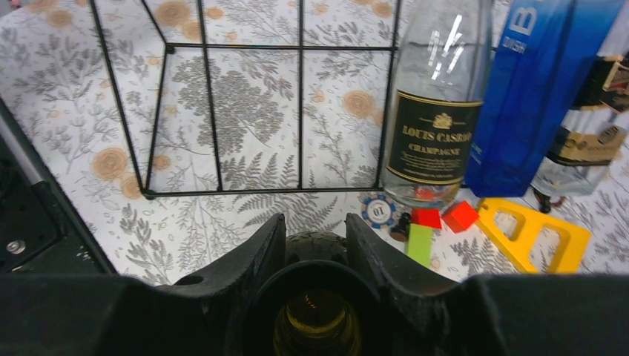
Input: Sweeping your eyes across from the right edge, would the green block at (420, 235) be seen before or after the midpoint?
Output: Before
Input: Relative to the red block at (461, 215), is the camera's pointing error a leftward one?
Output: Yes
